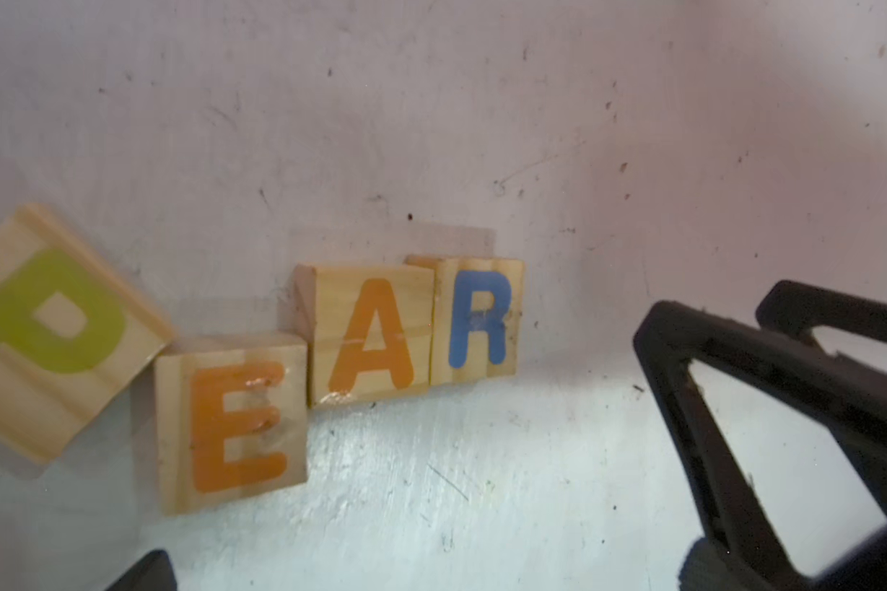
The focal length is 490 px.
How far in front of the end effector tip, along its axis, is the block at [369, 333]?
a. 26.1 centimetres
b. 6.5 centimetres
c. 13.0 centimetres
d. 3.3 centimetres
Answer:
d. 3.3 centimetres
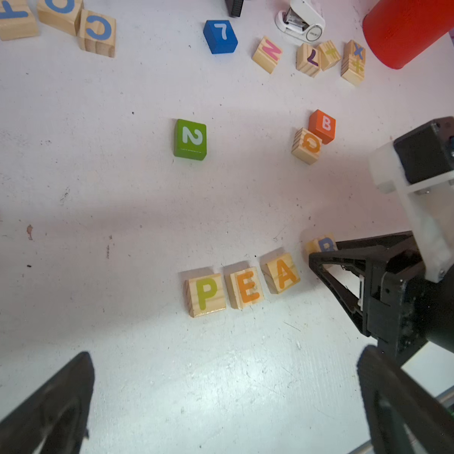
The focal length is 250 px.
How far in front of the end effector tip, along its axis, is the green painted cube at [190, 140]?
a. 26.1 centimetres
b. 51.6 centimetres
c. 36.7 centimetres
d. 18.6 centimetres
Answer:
d. 18.6 centimetres
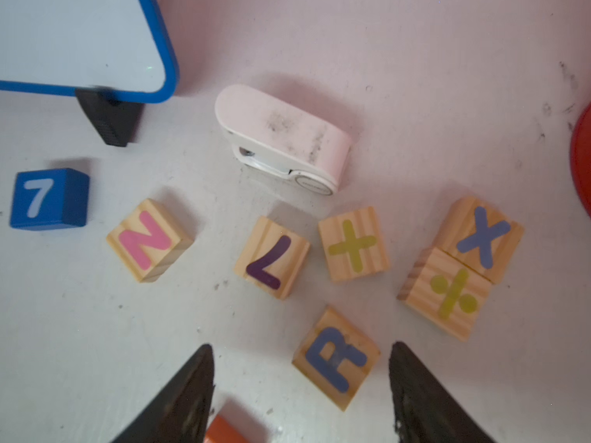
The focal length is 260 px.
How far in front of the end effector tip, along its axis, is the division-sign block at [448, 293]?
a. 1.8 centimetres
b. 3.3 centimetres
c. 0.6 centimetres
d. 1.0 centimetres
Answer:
b. 3.3 centimetres
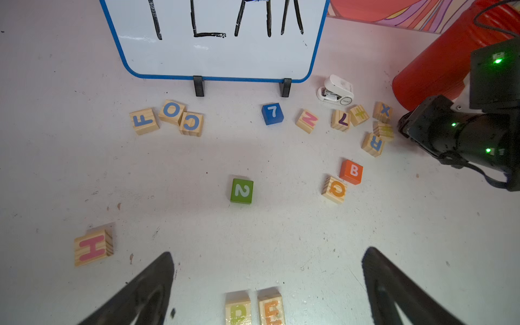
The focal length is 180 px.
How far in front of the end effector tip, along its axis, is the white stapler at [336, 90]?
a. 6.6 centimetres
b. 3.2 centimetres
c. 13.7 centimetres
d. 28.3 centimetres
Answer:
d. 28.3 centimetres
